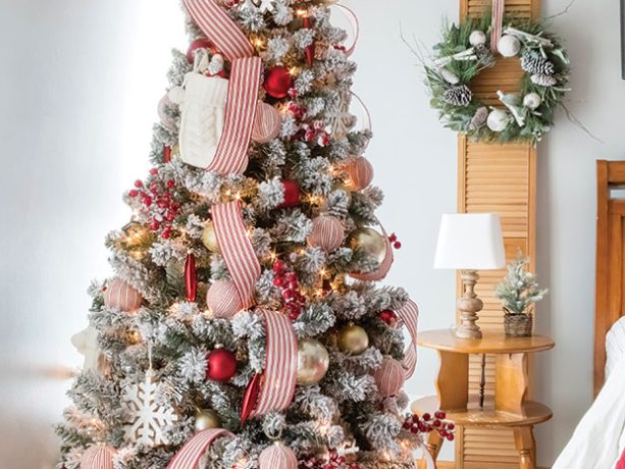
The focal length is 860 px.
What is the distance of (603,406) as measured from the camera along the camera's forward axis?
9.32ft

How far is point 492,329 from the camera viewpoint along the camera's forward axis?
12.0 ft

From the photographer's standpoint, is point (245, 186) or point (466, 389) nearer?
point (245, 186)

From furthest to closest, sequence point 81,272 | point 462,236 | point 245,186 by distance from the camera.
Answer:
point 462,236 > point 81,272 > point 245,186

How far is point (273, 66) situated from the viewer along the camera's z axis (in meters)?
1.69

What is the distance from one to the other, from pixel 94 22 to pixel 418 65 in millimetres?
1920

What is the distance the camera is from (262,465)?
150cm

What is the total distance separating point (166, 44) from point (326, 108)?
121 cm

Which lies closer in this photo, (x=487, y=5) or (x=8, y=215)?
(x=8, y=215)

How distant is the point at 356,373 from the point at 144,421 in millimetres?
422

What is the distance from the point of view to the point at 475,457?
12.0ft

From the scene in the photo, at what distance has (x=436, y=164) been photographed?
12.4 feet

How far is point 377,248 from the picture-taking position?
1780 mm

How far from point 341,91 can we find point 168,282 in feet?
1.74

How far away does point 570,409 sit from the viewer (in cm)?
366

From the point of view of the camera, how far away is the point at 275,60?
1.68m

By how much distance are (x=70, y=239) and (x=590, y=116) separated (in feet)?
7.97

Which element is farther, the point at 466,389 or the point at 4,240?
the point at 466,389

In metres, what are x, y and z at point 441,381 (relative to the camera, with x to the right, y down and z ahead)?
(0.51, 0.58, 3.35)

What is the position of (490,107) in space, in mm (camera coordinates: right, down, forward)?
(753, -536, 3597)

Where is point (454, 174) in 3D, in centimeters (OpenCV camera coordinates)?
(62, -26, 376)

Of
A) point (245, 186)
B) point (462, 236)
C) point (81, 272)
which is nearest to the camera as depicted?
point (245, 186)

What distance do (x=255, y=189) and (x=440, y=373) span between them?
190 cm
